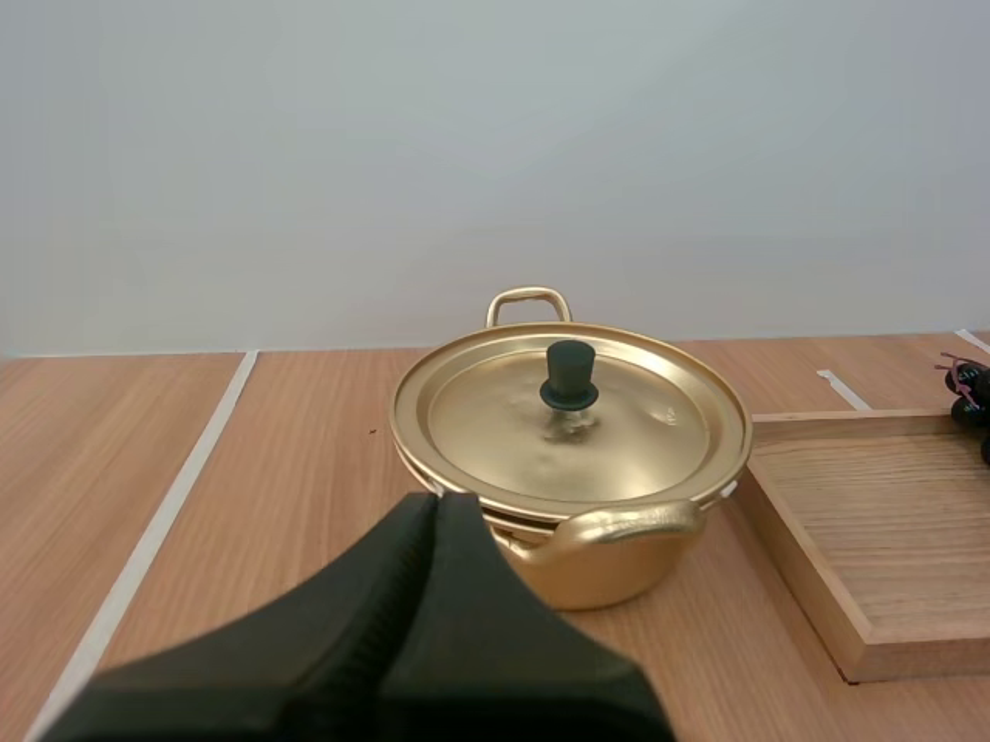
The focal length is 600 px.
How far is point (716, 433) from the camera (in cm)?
27.3
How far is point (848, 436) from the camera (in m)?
0.38
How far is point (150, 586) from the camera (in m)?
0.28
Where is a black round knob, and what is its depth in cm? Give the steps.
Position in the image: (568, 390)
Opposite edges: (569, 340), (569, 410)
Apparent span = 410 - 340 = 70 px
Physical span: about 3.3 cm
Depth = focal length * physical span / apparent span = 600 * 3.3 / 70 = 28.3 cm
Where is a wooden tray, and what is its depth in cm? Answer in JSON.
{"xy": [868, 503], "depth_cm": 32.5}
